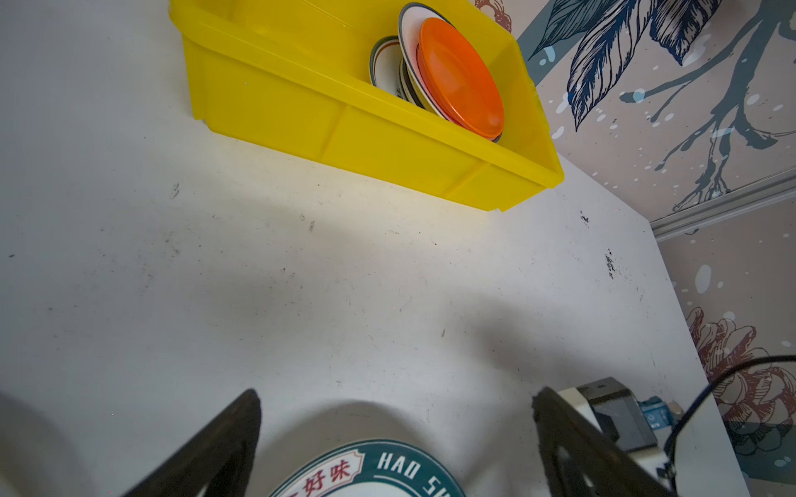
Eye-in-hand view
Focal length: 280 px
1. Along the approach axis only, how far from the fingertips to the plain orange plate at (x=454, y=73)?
33.4 cm.
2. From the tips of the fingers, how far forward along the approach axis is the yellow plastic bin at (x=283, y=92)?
15.5 cm.
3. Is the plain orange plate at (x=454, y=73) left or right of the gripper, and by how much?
Right by 7.7 cm.
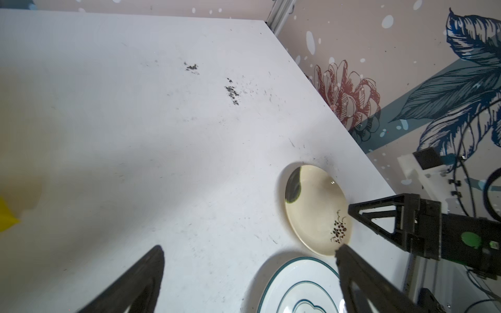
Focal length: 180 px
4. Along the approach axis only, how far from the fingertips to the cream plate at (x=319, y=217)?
18.1 cm.
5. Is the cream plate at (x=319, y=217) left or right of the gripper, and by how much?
Right by 13.4 cm.
